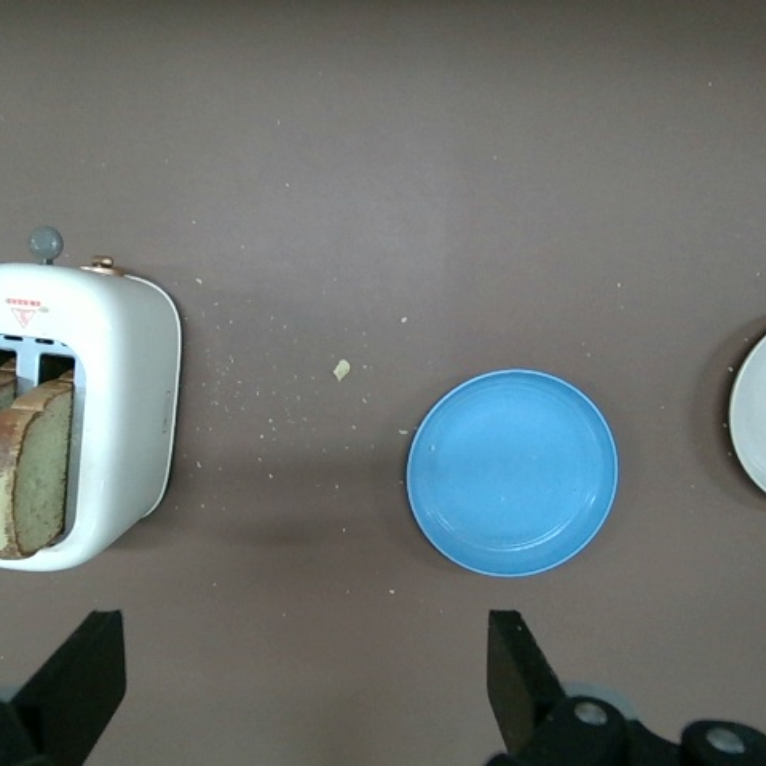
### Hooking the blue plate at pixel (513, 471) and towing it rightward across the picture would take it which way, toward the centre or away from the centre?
away from the centre

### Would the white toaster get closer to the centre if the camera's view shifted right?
no

